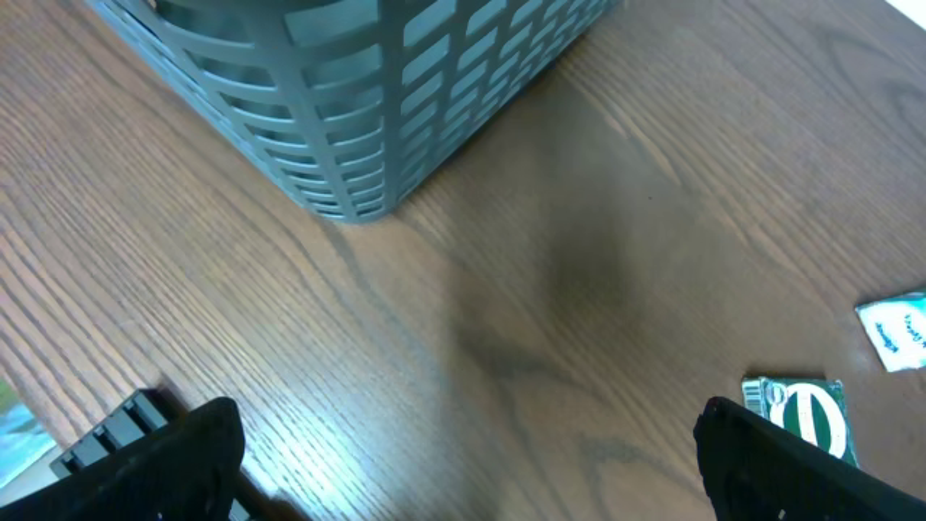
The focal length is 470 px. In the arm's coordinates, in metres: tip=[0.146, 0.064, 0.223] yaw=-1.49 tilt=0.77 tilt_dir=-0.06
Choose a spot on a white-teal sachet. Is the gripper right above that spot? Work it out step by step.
White-teal sachet: pixel (902, 332)
Where the gripper would land: (418, 415)
Error right in the picture ≈ 0.362 m
Error up in the picture ≈ 0.060 m
Picture right, in the arm's axes = (cos(yaw), sin(yaw)) = (cos(-1.49), sin(-1.49)) = (0.081, -0.997)
Picture up, in the arm's axes = (-sin(yaw), cos(yaw)) = (0.997, 0.081)
Move = error right × picture right + error up × picture up = 0.362 × (0.081, -0.997) + 0.060 × (0.997, 0.081) = (0.089, -0.356) m
New position = tip + move = (0.146, 0.064) + (0.089, -0.356) = (0.235, -0.292) m
Distance to move = √(0.089² + (-0.356)²) = 0.367 m
Lined up (within 0.02 m)? 0.367 ≥ 0.02, so no
